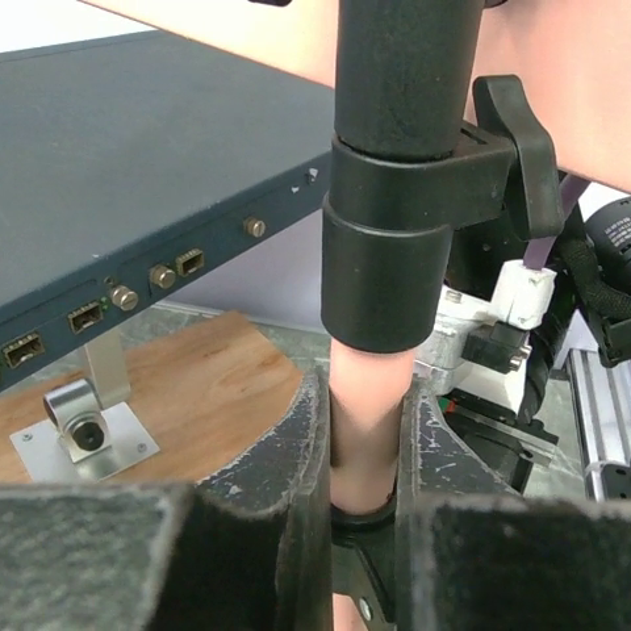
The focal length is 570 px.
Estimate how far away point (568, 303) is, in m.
0.29
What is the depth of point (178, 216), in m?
0.29
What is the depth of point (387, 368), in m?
0.11
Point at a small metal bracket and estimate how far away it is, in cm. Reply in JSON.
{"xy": [90, 441], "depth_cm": 48.5}
